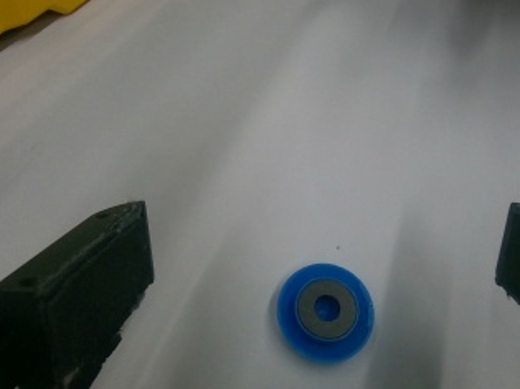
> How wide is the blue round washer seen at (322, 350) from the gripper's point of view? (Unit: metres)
Approx. 0.029 m.
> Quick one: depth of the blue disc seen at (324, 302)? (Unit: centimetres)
Approx. 11.1 cm.
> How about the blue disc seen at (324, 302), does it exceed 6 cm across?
No.
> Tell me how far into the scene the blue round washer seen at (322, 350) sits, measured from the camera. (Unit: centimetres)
Approx. 10.3 cm.
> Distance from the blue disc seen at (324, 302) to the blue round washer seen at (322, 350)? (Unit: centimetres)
Approx. 1.4 cm.
